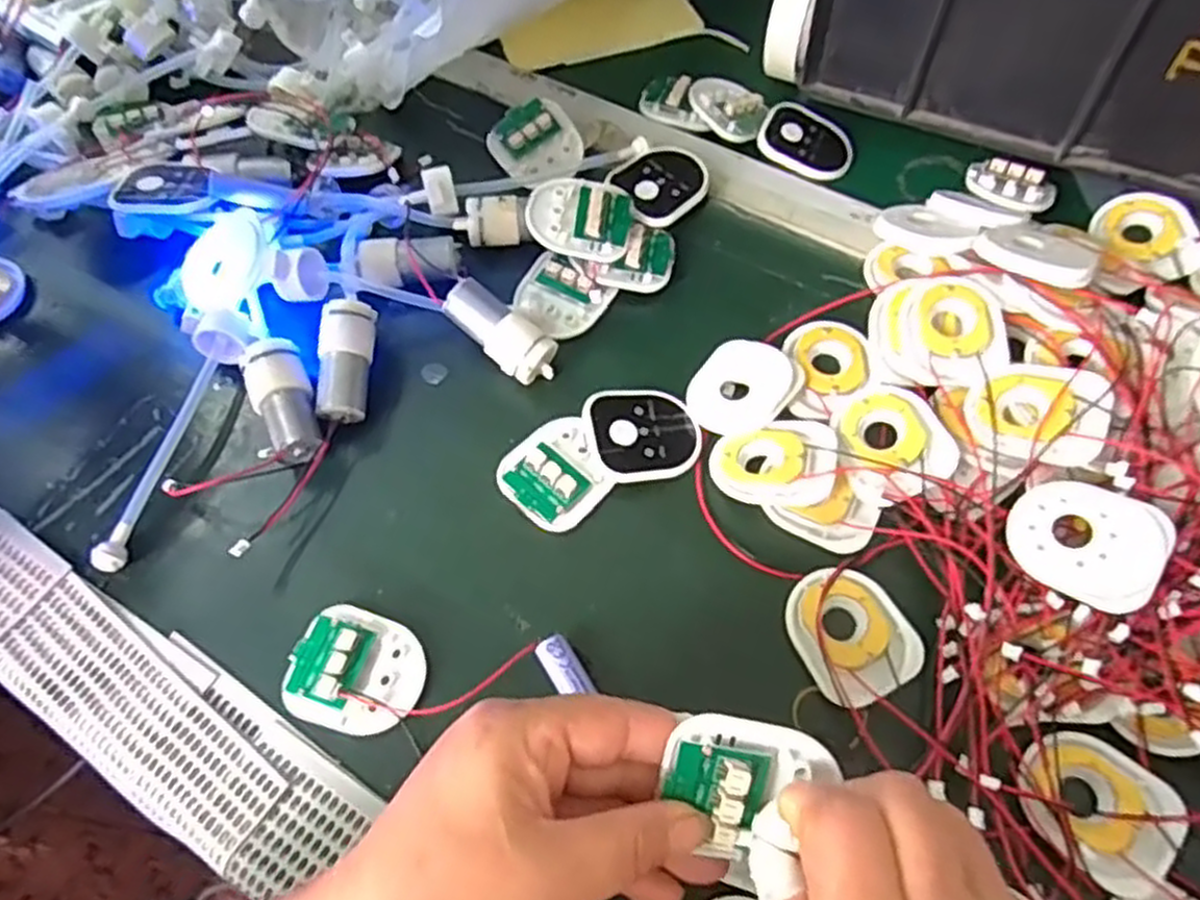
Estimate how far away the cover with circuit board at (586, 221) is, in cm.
44.7
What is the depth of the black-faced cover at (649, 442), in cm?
40.0
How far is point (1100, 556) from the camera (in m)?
0.33
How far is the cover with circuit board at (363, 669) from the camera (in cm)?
34.8
